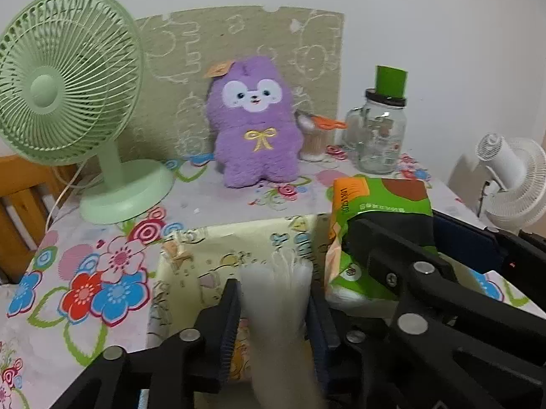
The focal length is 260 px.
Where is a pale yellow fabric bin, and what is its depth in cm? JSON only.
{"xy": [200, 263], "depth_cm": 17.4}
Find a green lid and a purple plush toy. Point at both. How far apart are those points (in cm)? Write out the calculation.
Green lid: at (391, 82), depth ~ 32.7 cm
Purple plush toy: at (253, 124), depth ~ 35.2 cm
Offset across the image ~ 22.5 cm
Depth offset = 35.2 - 32.7 = 2.5 cm
Distance = sqrt(offset across the image**2 + depth offset**2) = sqrt(22.5**2 + 2.5**2) = 22.6 cm
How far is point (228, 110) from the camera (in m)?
0.355
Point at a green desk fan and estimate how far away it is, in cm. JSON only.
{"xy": [66, 95], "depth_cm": 17.5}
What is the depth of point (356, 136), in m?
0.413
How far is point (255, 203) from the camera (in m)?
0.359
